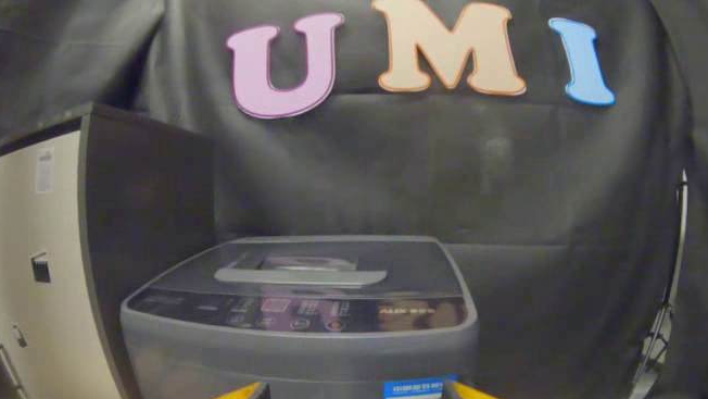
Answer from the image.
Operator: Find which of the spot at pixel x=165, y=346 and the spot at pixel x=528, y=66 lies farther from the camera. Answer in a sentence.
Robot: The spot at pixel x=528, y=66 is further away.
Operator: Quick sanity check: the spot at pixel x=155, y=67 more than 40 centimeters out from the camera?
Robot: Yes.
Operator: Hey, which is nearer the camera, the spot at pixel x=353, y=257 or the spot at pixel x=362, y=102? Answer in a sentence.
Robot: The spot at pixel x=353, y=257 sits closer.
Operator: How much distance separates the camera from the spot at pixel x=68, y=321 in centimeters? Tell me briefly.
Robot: About 30.3 centimeters.
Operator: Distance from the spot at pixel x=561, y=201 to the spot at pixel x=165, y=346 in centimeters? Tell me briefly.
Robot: About 79.7 centimeters, straight-line.
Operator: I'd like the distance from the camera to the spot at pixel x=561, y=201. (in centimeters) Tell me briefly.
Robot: Estimated at 70.8 centimeters.
